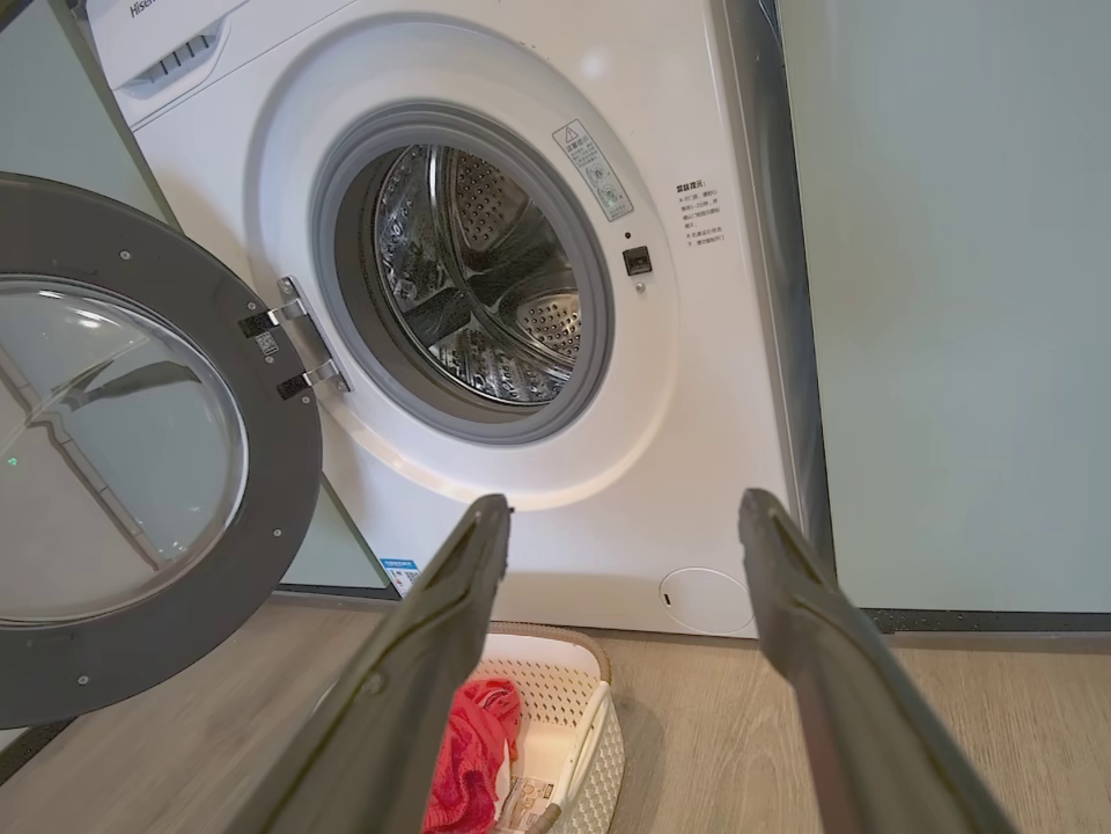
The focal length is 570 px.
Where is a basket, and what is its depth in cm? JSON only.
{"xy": [545, 658], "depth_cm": 61.0}
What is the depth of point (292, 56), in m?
0.475
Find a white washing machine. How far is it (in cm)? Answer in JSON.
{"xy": [606, 279], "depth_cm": 50.9}
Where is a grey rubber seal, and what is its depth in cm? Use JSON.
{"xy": [473, 418], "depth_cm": 64.9}
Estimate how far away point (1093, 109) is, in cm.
34.4
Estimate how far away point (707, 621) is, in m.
0.680
